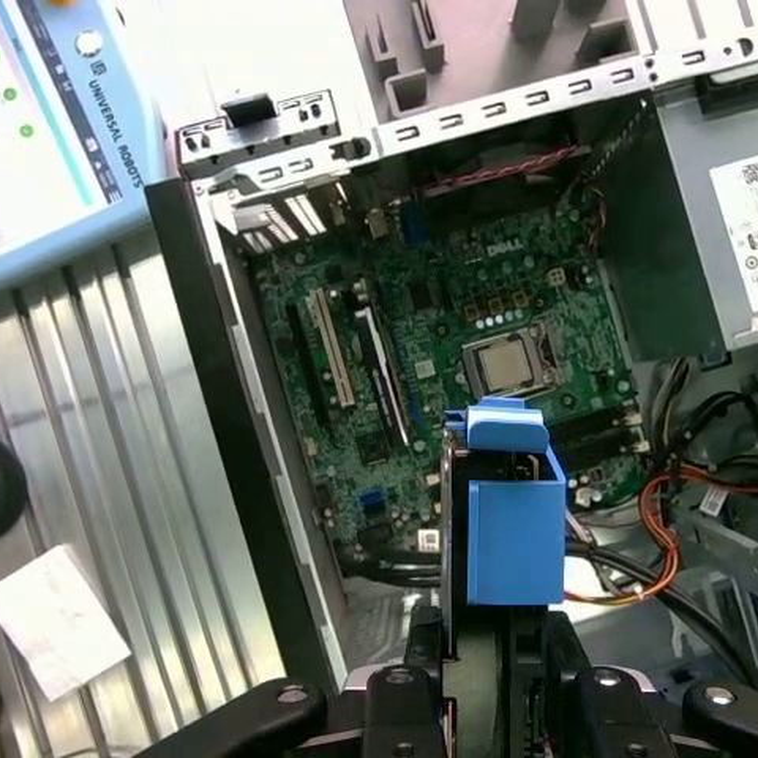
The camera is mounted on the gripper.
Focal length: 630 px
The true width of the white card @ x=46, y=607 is 6.8 centimeters.
